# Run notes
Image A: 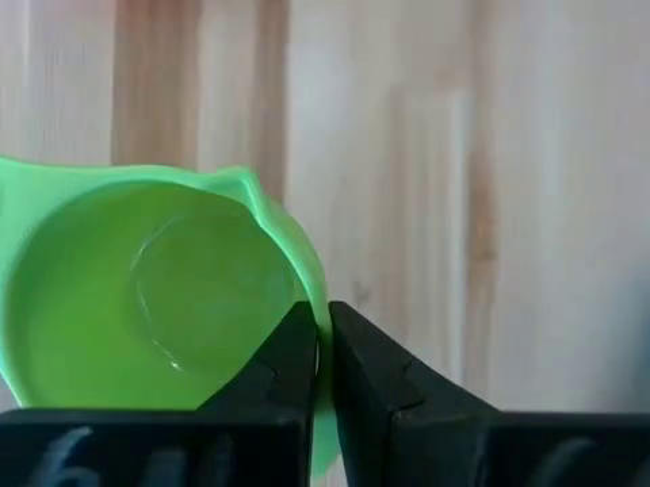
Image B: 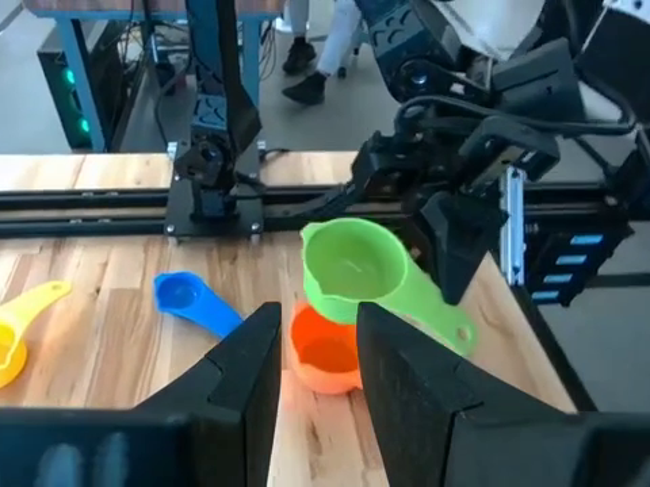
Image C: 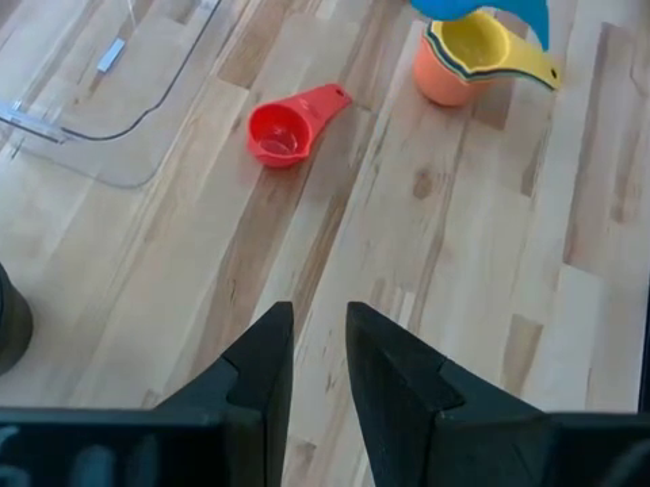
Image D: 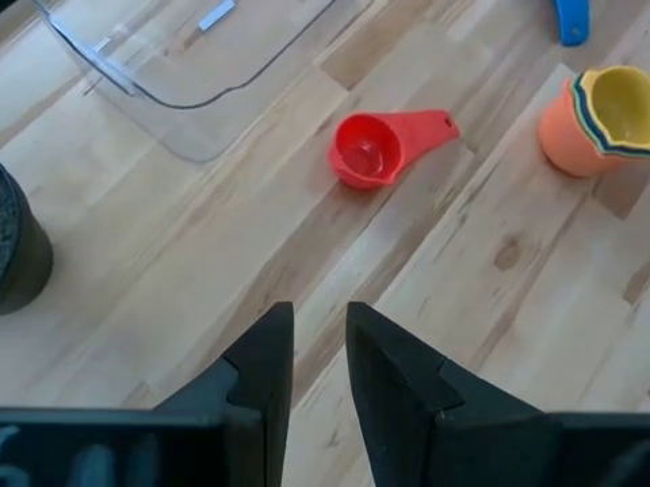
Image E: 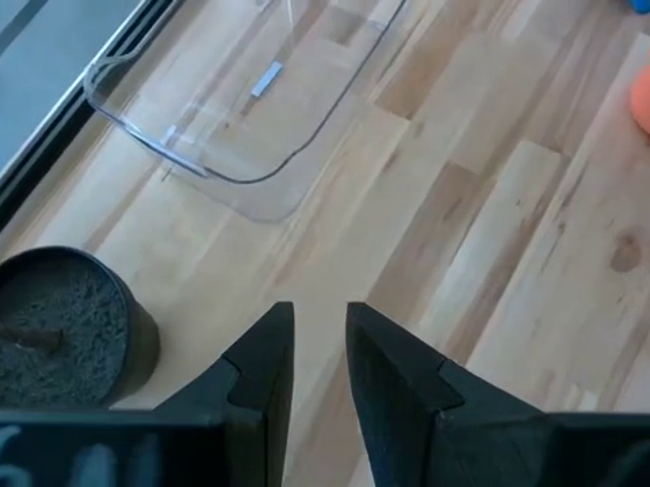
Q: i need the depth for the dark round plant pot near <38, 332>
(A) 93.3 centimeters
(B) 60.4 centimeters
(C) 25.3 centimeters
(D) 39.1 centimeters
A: C
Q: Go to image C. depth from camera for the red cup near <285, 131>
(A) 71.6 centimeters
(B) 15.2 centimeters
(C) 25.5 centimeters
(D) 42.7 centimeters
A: D
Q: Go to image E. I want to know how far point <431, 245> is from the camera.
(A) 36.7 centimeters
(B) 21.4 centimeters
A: A
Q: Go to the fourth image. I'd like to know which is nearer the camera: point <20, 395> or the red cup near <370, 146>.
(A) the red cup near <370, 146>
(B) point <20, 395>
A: B
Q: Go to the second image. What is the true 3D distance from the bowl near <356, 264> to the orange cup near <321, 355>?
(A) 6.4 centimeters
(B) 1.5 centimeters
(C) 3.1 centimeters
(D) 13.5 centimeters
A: D
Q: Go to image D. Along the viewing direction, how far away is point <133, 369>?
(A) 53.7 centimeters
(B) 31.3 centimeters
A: B
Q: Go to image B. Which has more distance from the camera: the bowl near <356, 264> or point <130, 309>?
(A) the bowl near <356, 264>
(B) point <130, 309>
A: B
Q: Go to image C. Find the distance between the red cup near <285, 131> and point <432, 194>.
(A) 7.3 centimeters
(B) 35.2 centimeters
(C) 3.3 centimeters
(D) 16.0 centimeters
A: D
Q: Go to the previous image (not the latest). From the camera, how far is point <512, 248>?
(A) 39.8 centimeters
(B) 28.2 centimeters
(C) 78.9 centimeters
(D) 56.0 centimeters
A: A
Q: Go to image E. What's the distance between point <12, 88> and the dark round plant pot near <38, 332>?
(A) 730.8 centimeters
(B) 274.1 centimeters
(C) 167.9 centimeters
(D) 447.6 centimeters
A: C
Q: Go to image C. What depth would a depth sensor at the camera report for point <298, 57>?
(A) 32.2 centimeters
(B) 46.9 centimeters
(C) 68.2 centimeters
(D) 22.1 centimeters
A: B
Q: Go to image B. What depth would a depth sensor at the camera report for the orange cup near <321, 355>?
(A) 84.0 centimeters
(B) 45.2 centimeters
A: B
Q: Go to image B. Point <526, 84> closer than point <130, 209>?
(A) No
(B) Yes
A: B
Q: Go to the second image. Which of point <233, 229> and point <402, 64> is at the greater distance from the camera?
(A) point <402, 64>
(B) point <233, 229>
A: B
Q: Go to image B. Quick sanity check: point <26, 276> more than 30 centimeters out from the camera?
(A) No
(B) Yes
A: B
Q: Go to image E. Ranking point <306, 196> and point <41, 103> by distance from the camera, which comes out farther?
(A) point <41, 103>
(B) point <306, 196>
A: A
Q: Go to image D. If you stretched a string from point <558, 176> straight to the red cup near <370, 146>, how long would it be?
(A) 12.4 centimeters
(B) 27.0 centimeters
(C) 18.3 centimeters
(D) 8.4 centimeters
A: C
